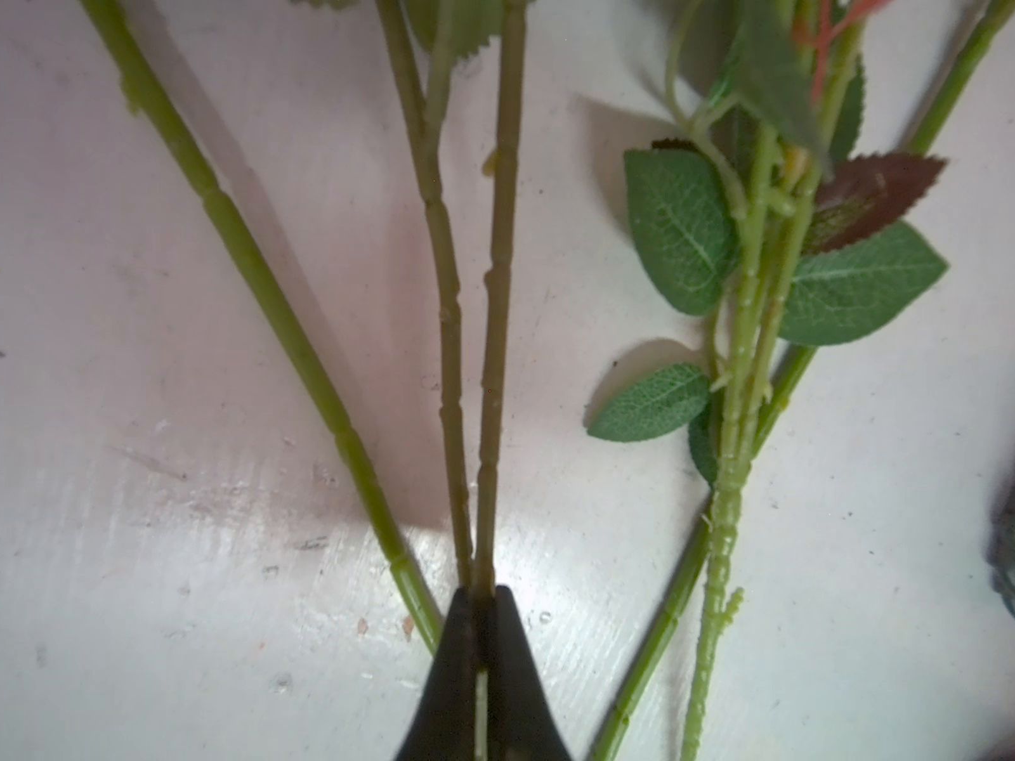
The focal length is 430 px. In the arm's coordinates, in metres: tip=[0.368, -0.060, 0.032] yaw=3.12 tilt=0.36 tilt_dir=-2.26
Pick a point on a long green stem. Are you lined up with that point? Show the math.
Long green stem: at (320, 384)
Going straight down, the gripper lands at: (457, 563)
Offset right in the image ≈ -0.032 m
Offset up in the image ≈ 0.047 m
Image right, in the arm's axes = (cos(yaw), sin(yaw)) = (cos(3.12), sin(3.12)) = (-1.000, 0.022)
Image up, in the arm's axes = (-sin(yaw), cos(yaw)) = (-0.022, -1.000)
Move = offset right · image right + offset up · image up = -0.032 · (-1.000, 0.022) + 0.047 · (-0.022, -1.000) = (0.031, -0.048) m
Target = tip + move = (0.368, -0.060) + (0.031, -0.048) = (0.399, -0.108) m
Distance to move = √(0.031² + (-0.048)²) = 0.057 m
Lined up (within 0.02 m)? 0.057 ≥ 0.02, so no
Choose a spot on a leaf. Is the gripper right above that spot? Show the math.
Leaf: at (663, 400)
Going straight down, the gripper lands at: (457, 563)
Offset right in the image ≈ 0.054 m
Offset up in the image ≈ 0.040 m
Image right, in the arm's axes = (cos(yaw), sin(yaw)) = (cos(3.12), sin(3.12)) = (-1.000, 0.022)
Image up, in the arm's axes = (-sin(yaw), cos(yaw)) = (-0.022, -1.000)
Move = offset right · image right + offset up · image up = 0.054 · (-1.000, 0.022) + 0.040 · (-0.022, -1.000) = (-0.055, -0.039) m
Target = tip + move = (0.368, -0.060) + (-0.055, -0.039) = (0.313, -0.099) m
Distance to move = √((-0.055)² + (-0.039)²) = 0.067 m
Lined up (within 0.02 m)? 0.067 ≥ 0.02, so no
